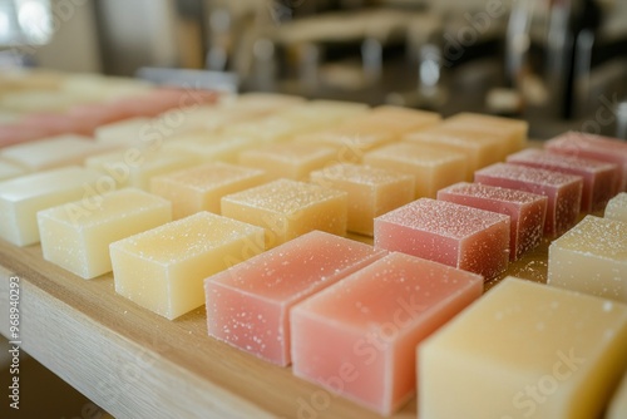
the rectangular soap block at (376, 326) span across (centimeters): 5.8
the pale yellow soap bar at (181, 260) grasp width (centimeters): 4.6
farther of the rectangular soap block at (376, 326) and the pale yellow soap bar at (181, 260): pale yellow soap bar
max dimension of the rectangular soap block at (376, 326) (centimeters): 8.5
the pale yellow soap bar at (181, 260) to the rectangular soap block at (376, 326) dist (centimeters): 12.7
